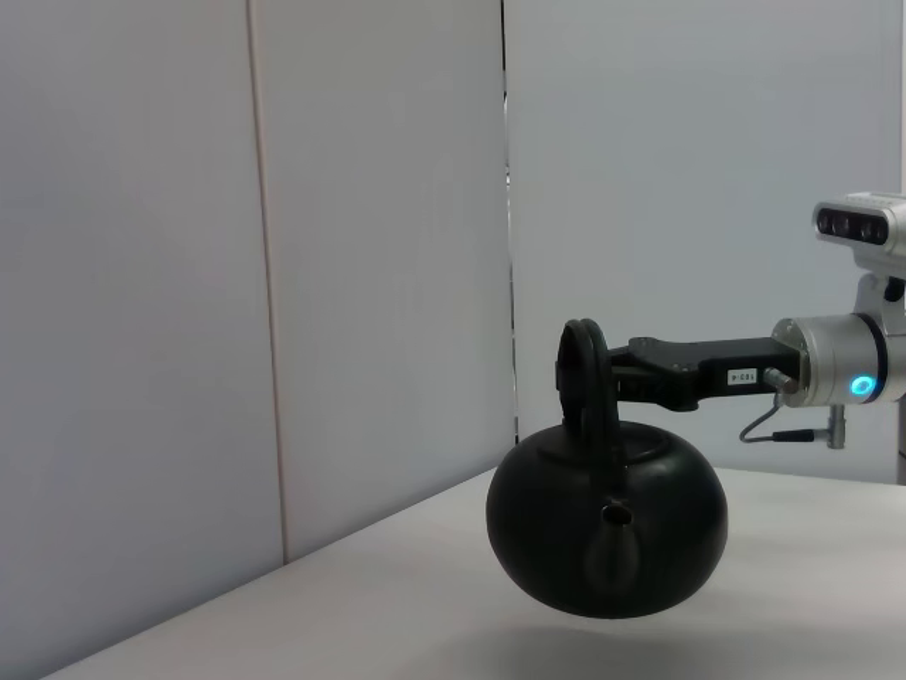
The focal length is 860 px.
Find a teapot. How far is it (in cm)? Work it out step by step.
Position in the image: (605, 509)
Opposite edges: (501, 563), (665, 430)
Size in pixels = sqrt((665 - 501)^2 + (563 - 430)^2) = 211 px
True size: about 11.3 cm
Distance = focal length * true size / size in pixels = 860 * 11.3 / 211 = 46.1 cm
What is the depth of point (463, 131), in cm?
92.3
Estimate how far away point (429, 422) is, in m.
0.88
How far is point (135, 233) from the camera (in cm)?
56.5
